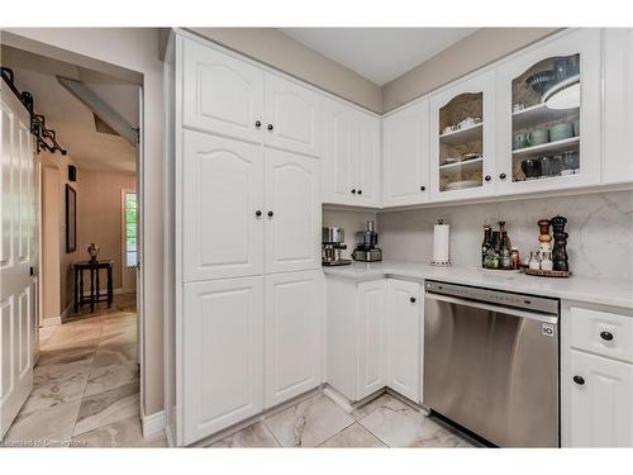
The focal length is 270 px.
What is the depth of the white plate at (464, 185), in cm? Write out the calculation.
Opposite edges: (444, 187), (480, 182)
Real span ≈ 24.5 cm
Apparent span = √((480 - 444)² + (187 - 182)²) = 36 px
Distance = focal length · real span / apparent span = 270 · 24.5 / 36 = 183.8 cm
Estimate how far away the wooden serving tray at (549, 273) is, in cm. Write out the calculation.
Opposite edges: (522, 271), (570, 275)
Real span ≈ 26.9 cm
Apparent span = √((570 - 522)² + (275 - 271)²) = 48 px
Distance = focal length · real span / apparent span = 270 · 26.9 / 48 = 151.3 cm
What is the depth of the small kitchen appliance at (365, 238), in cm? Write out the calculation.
Opposite edges: (367, 220), (367, 262)
Real span ≈ 36.5 cm
Apparent span = 262 - 220 = 42 px
Distance = focal length · real span / apparent span = 270 · 36.5 / 42 = 234.6 cm
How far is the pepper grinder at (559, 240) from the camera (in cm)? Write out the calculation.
Opposite edges: (558, 215), (561, 271)
Real span ≈ 31.9 cm
Apparent span = √((561 - 558)² + (271 - 215)²) = 56 px
Distance = focal length · real span / apparent span = 270 · 31.9 / 56 = 153.8 cm
